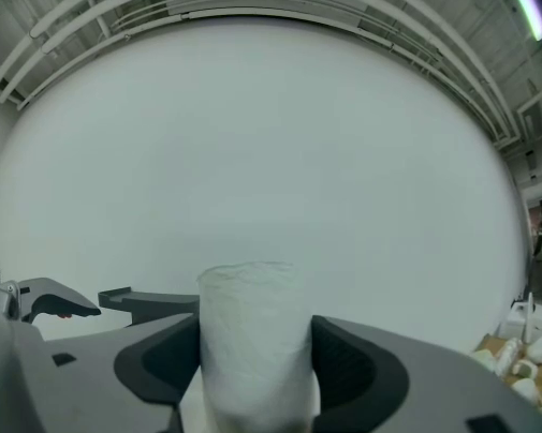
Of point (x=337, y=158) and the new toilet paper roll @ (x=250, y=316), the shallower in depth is the new toilet paper roll @ (x=250, y=316).
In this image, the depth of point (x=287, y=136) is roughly 34.2 cm.
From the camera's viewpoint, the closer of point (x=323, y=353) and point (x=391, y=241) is point (x=323, y=353).
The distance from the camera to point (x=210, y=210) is 29.4 cm.
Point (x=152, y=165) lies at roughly 29.6 cm from the camera.
